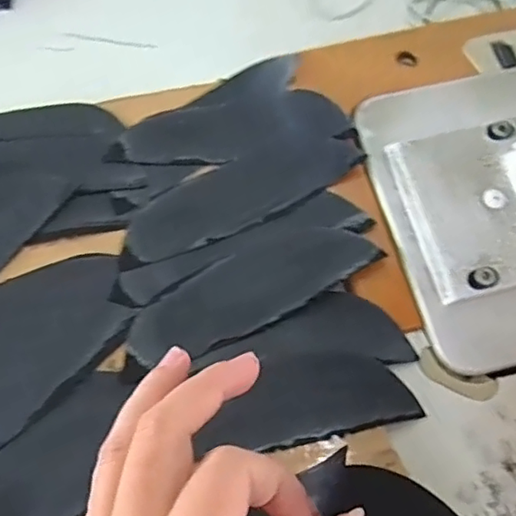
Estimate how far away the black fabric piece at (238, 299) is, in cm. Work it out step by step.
Edges: (129, 354), (364, 238)
Physical size ~ 14.2 cm
Size in the image = sqrt((364 - 129)**2 + (354 - 238)**2) = 262 px
Focal length ~ 610 px
Distance = focal length * physical size / size in the image = 610 * 14.2 / 262 = 33.1 cm
